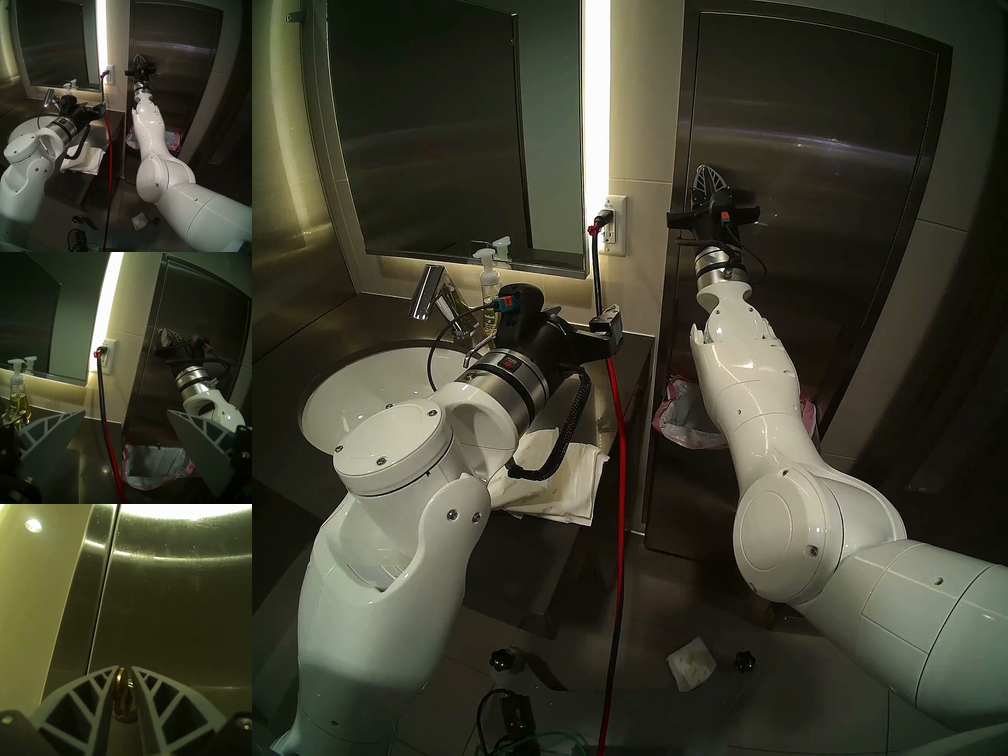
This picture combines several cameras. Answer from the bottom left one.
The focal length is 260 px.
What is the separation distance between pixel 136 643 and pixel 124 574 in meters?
0.053

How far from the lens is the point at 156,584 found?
0.166 meters

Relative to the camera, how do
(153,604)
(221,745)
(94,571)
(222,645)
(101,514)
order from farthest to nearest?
(101,514)
(94,571)
(153,604)
(222,645)
(221,745)

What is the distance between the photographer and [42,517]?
0.768ft

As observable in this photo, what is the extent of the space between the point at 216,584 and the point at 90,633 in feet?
0.276

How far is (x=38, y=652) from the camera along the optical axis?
172mm

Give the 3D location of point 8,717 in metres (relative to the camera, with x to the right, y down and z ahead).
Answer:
(-0.037, 0.028, 0.080)

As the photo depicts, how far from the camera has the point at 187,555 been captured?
169mm

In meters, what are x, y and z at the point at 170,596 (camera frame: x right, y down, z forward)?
(0.028, -0.020, 0.159)

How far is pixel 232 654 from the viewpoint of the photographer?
0.444 feet

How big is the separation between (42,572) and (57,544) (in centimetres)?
3.0

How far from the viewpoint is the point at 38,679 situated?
0.539 ft

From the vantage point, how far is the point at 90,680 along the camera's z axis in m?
0.108

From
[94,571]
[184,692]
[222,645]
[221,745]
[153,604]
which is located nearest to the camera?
[221,745]

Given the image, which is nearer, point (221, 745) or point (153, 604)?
point (221, 745)

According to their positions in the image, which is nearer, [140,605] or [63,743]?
[63,743]

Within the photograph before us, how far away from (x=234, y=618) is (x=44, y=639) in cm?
12.2

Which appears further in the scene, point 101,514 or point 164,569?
point 101,514

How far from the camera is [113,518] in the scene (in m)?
0.203

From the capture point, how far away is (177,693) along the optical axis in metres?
0.098

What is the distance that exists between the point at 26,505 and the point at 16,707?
0.671 feet

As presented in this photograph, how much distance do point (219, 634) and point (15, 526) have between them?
0.217 m

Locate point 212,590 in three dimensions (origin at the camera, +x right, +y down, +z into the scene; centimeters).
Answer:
(5.3, -2.3, 15.3)
